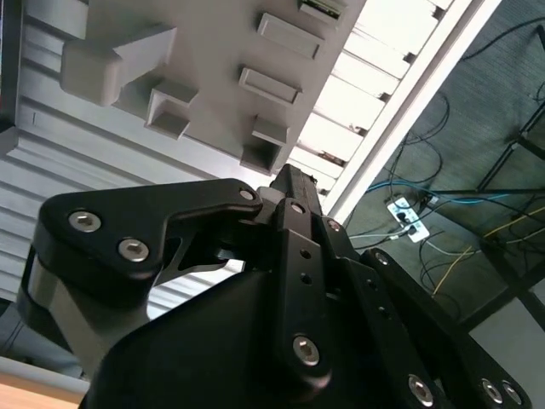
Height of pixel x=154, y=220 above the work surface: 25.8cm
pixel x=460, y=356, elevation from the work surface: 27.3cm
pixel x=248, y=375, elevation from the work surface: 29.1cm
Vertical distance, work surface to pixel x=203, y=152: 0.0cm
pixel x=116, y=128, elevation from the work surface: 0.0cm
